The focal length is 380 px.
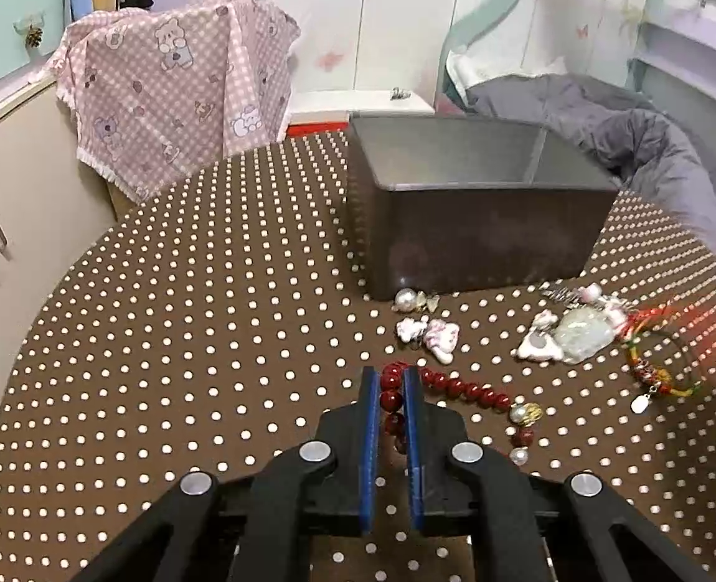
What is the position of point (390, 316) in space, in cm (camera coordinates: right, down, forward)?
(1.6, 1.3, 19.4)

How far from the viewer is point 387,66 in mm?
1452

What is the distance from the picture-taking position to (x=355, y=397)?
0.160m

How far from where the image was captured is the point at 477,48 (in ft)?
4.570

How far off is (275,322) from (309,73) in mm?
1553

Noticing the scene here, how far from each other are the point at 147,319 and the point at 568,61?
2.061 m

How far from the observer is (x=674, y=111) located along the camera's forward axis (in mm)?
1303

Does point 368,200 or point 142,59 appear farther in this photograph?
point 142,59

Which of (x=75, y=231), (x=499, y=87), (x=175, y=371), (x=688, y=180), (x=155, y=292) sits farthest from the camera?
(x=499, y=87)

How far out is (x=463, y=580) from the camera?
103 mm

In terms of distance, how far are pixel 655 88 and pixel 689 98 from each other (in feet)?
0.898

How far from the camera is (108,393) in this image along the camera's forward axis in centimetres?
15.0

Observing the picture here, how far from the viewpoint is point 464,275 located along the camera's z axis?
19.8 centimetres

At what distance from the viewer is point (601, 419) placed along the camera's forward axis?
5.80 inches

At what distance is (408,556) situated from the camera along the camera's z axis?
111 millimetres

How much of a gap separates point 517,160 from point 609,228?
0.493ft

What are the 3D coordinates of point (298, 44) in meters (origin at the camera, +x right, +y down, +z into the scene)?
(-0.263, -0.999, 1.326)

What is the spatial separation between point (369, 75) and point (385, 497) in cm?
167.4

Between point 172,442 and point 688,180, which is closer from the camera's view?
point 172,442

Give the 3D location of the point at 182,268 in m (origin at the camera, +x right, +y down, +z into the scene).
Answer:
(-0.105, -0.013, 0.213)

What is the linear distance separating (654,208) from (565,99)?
1.161 m

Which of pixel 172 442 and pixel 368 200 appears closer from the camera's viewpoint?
pixel 172 442

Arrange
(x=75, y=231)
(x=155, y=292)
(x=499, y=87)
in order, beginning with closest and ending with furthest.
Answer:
(x=155, y=292) < (x=75, y=231) < (x=499, y=87)
